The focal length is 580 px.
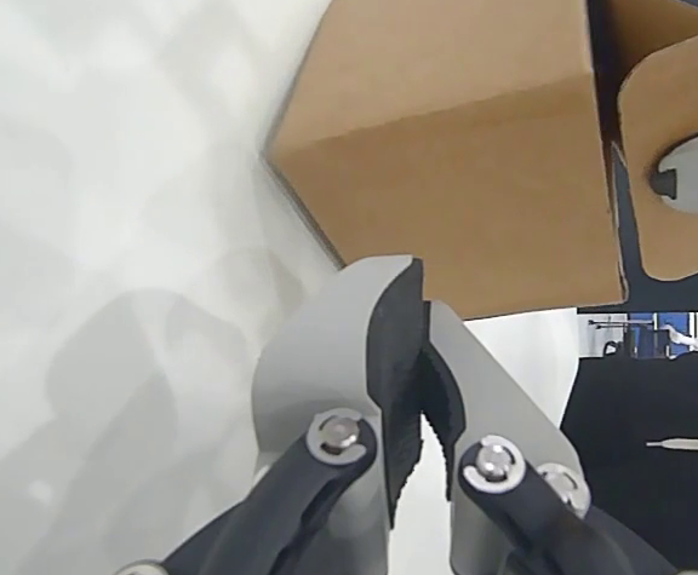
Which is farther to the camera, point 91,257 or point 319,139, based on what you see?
point 319,139

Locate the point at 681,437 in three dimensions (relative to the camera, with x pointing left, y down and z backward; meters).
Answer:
(-0.409, 0.185, -0.662)

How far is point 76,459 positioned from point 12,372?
22mm

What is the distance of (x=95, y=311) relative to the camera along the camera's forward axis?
12.6 cm

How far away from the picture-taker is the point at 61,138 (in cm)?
12.2

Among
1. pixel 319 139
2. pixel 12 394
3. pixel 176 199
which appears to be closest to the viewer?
pixel 12 394

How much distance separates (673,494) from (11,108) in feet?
2.448

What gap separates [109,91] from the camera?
0.133 meters

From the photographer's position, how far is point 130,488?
0.129 m

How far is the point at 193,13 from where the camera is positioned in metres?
0.155

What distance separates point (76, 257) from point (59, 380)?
0.082ft

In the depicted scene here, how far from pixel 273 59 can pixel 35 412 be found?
12.2 cm

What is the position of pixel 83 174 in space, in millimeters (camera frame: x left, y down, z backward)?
(55, -23, -126)

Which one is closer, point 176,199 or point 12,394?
point 12,394

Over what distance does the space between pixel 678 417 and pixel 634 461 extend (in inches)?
3.10

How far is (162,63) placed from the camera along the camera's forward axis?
146 millimetres

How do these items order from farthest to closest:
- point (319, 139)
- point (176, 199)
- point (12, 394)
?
point (319, 139) > point (176, 199) > point (12, 394)

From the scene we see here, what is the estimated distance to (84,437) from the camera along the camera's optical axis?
4.78 inches

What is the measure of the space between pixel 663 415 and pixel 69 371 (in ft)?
2.422

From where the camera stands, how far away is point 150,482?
13.4cm

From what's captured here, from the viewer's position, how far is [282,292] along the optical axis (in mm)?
182

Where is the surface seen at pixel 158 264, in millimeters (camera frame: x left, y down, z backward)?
(44, -5, -141)
